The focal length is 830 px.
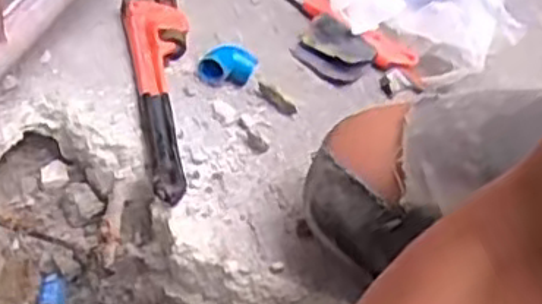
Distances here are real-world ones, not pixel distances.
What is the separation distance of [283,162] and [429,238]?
30.5cm

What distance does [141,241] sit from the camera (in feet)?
2.086

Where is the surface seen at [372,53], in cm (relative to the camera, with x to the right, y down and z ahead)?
(9.3, -9.2, 79.6)

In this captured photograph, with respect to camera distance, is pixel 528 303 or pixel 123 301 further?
pixel 123 301

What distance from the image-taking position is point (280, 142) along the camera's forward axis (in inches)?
27.67

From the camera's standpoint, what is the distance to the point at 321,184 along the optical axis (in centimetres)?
57.5

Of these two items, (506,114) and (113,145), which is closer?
(506,114)

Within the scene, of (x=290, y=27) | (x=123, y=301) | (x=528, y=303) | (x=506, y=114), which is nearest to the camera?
(x=528, y=303)

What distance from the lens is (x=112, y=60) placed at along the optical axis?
26.96 inches

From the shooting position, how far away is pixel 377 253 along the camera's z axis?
545mm

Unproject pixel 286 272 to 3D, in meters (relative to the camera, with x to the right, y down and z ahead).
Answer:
(0.011, 0.088, 0.609)

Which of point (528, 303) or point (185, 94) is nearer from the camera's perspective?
point (528, 303)

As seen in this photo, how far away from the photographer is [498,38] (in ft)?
2.703

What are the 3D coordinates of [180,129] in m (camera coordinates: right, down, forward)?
(-0.073, -0.018, 0.666)

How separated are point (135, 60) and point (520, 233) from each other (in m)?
0.408

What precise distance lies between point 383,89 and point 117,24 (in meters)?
0.255

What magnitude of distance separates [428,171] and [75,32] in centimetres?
32.4

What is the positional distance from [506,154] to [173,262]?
0.798 ft

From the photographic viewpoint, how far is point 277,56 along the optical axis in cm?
78.3

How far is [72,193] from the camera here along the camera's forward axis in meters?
0.638

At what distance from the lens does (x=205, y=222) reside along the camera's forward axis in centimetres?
61.8

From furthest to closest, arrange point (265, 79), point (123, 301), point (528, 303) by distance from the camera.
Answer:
point (265, 79)
point (123, 301)
point (528, 303)

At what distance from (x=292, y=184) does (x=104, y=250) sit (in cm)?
16.5
